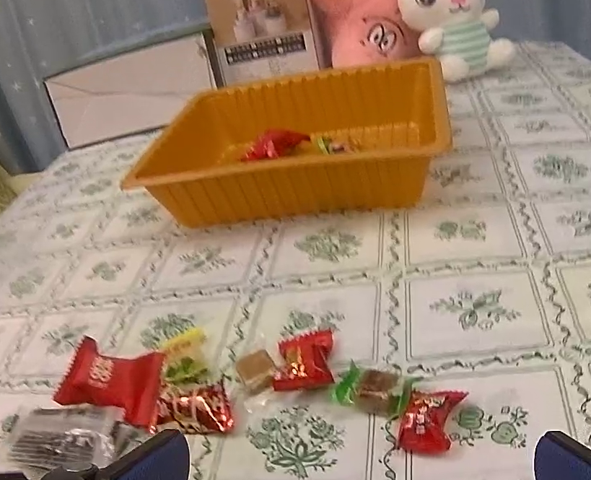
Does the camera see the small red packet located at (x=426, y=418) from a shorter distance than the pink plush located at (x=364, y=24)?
Yes.

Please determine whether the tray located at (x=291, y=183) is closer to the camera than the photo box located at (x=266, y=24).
Yes.

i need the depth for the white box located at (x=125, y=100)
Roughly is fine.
0.73 m.

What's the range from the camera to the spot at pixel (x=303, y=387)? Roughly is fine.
Depth: 0.28 m.

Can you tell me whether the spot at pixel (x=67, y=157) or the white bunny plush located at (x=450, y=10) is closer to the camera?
Pretty sure it's the white bunny plush located at (x=450, y=10).

